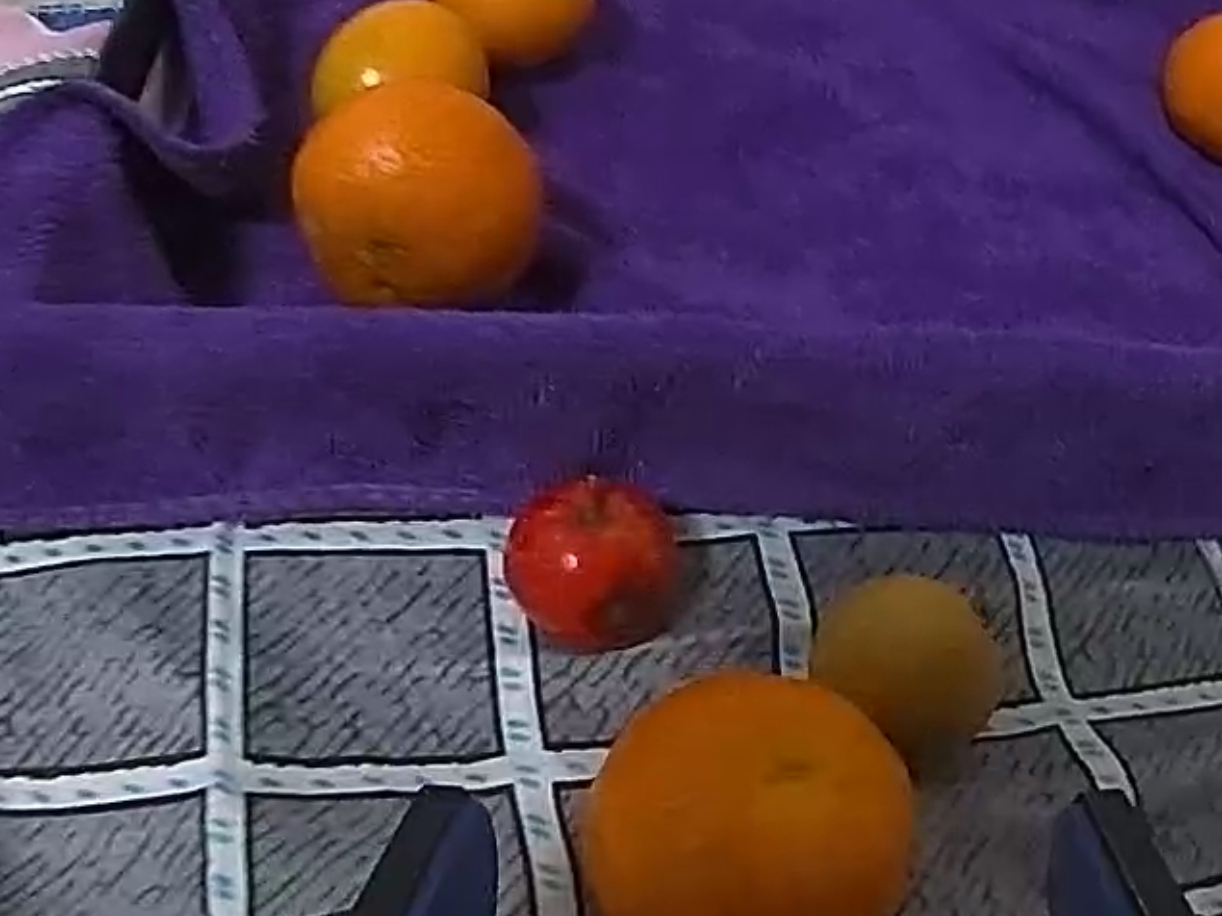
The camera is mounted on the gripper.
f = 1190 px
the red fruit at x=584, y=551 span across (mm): 24
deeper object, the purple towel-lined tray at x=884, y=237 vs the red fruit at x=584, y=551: purple towel-lined tray
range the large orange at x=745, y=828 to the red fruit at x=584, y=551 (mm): 48
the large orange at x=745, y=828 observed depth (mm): 129
